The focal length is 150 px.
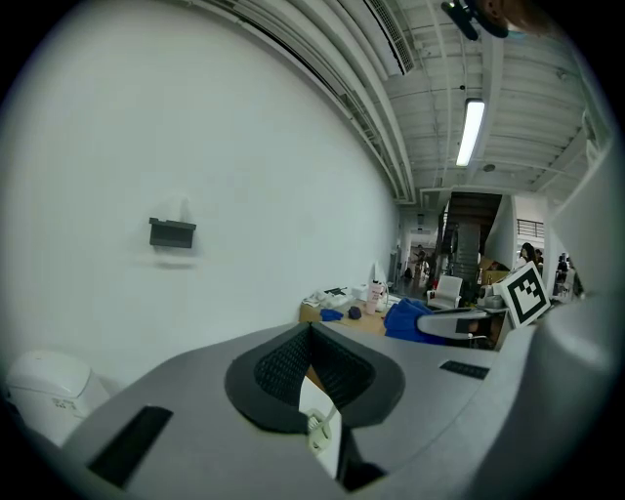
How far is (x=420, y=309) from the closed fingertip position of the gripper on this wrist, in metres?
0.18

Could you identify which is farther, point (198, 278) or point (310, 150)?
point (310, 150)

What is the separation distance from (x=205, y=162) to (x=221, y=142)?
0.425 ft

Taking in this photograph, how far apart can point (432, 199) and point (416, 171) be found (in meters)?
1.01

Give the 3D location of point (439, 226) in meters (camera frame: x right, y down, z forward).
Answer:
(3.623, -0.720, 3.289)

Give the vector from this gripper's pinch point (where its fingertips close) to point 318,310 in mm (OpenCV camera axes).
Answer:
(54, 345, 854)

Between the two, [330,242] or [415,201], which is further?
[415,201]

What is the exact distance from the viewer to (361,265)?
5.941 ft

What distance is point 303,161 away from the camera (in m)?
0.91

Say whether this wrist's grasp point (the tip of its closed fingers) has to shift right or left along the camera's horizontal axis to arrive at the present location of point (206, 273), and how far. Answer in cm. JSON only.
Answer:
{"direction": "left", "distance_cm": 45.6}

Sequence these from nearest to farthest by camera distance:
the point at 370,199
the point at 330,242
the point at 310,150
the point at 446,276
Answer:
1. the point at 310,150
2. the point at 330,242
3. the point at 370,199
4. the point at 446,276

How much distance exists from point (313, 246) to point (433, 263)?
393.4 cm

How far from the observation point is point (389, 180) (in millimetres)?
2614

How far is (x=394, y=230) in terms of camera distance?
3.19 meters

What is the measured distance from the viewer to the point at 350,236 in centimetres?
149.6

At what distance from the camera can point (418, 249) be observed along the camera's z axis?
3.49 metres

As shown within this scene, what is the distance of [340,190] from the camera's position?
128.3 cm

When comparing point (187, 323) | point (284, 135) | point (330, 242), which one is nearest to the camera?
point (187, 323)

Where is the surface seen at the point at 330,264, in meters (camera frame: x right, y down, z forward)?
(0.181, 0.108, 1.271)

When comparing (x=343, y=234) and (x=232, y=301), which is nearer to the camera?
(x=232, y=301)

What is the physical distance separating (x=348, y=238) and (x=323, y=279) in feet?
1.72

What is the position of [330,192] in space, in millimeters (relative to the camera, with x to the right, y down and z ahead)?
(173, -493, 1171)

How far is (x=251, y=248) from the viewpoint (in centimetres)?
71.7

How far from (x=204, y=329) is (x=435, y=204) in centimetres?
469.5

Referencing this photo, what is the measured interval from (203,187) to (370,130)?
6.502 ft

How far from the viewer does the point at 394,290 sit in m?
3.01

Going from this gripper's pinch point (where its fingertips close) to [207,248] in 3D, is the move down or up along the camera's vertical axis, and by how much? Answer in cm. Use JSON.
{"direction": "up", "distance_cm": 6.8}
